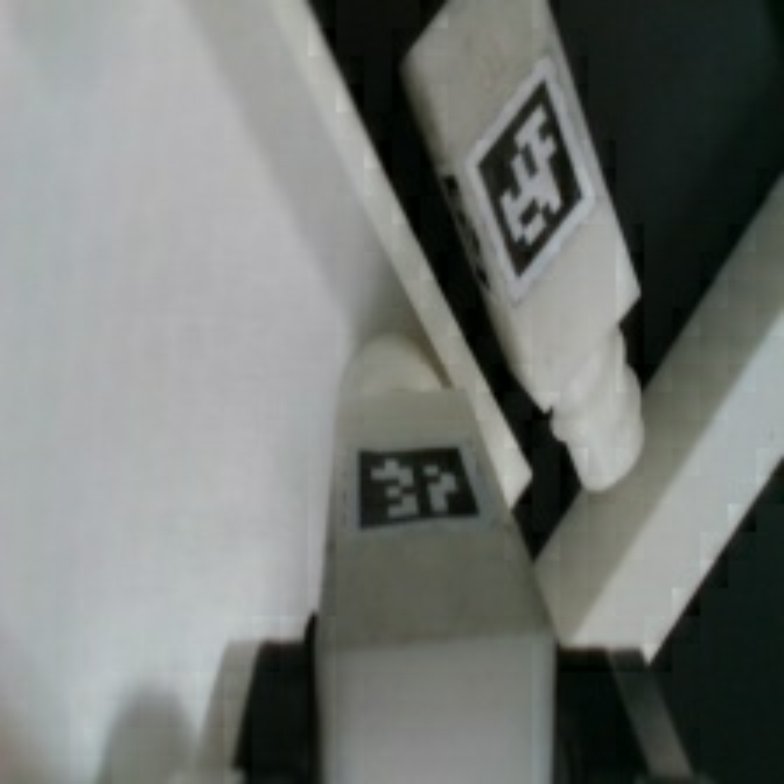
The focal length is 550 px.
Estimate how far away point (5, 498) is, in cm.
15.9
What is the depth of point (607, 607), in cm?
15.6
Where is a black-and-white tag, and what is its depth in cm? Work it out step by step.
Pixel: (530, 180)
Opposite edges: (478, 196), (581, 163)
Span in the image = sqrt((581 - 478)^2 + (196 - 163)^2) = 108 px
Real span ≈ 2.6 cm
Depth = focal length * real span / span in the image = 550 * 2.6 / 108 = 13.2 cm
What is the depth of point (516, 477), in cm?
15.6
